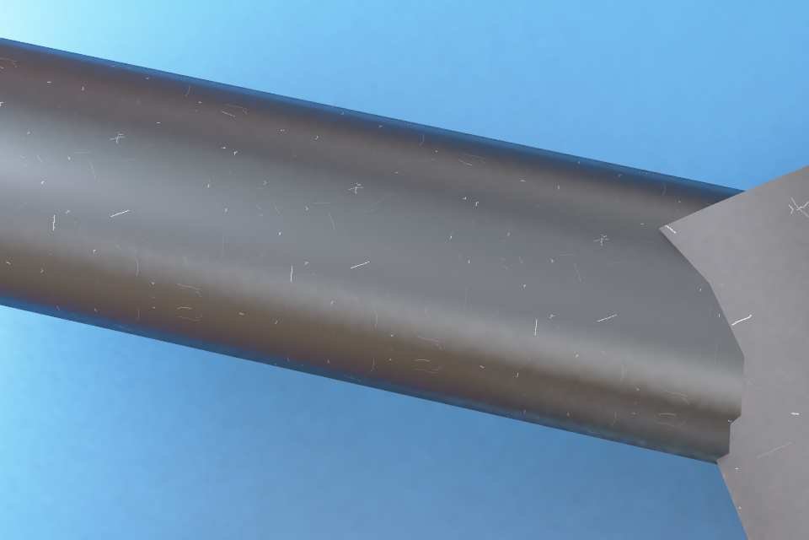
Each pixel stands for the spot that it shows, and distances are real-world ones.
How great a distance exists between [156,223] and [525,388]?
9.5cm

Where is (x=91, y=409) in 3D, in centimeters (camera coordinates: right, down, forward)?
(-11.3, 5.0, 88.4)

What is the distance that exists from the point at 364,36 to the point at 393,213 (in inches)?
12.95

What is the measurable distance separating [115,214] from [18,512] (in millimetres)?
328

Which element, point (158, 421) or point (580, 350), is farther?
point (158, 421)

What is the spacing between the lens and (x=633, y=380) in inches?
22.21

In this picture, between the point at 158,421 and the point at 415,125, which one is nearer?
the point at 415,125

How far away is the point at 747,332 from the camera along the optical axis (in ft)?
1.82

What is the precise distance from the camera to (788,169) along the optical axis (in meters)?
0.89

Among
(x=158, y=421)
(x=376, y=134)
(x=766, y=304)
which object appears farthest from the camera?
(x=158, y=421)

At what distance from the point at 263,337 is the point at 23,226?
6.3 cm

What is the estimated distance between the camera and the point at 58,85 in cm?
59.0

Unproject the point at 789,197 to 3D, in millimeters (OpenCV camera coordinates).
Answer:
(86, -16, 545)

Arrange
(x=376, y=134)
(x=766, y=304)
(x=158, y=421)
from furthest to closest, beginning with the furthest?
(x=158, y=421), (x=376, y=134), (x=766, y=304)

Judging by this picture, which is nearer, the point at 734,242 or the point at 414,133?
the point at 734,242

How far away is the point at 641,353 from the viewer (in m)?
0.56

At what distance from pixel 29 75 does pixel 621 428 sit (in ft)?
0.54

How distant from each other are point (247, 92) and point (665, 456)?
0.33m

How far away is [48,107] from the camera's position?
0.59 metres

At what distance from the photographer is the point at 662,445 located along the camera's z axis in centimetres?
58.2

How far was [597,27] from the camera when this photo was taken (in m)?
0.89

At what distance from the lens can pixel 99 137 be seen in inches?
22.90

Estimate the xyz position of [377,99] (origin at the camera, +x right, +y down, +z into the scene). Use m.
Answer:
(-0.010, -0.062, 0.889)
